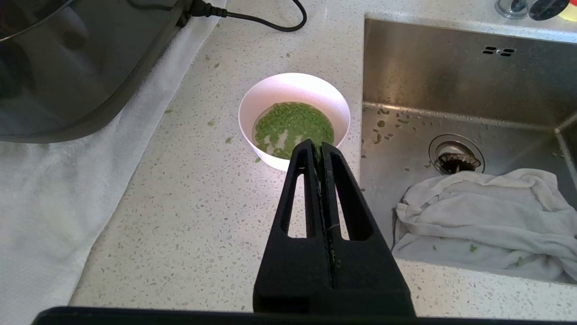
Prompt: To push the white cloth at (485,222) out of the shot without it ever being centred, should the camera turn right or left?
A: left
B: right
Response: A

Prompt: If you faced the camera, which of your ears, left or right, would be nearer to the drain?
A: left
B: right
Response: A

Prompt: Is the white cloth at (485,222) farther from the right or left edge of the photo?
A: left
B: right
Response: A

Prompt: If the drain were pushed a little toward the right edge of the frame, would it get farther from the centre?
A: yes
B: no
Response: A

